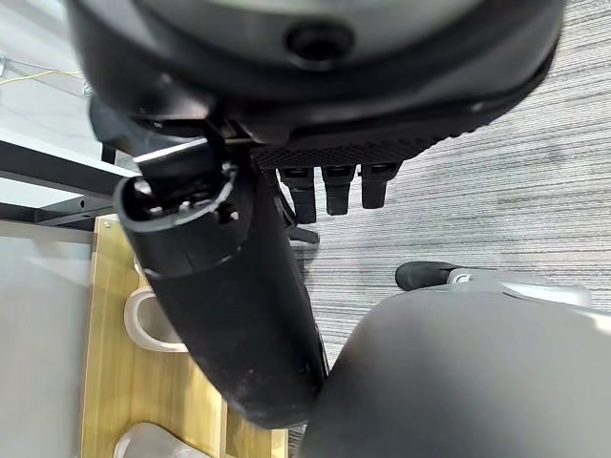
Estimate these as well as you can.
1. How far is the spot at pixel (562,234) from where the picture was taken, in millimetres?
I'd say 491 mm.
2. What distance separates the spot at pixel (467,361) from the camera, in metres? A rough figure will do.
Approximately 0.09 m.
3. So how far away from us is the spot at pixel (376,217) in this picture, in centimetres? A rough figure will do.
Somewhere near 63 cm.
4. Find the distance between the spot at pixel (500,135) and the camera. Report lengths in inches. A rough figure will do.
22 in.
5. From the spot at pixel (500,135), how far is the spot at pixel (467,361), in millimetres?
I get 609 mm.
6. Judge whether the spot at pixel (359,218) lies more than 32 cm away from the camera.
yes
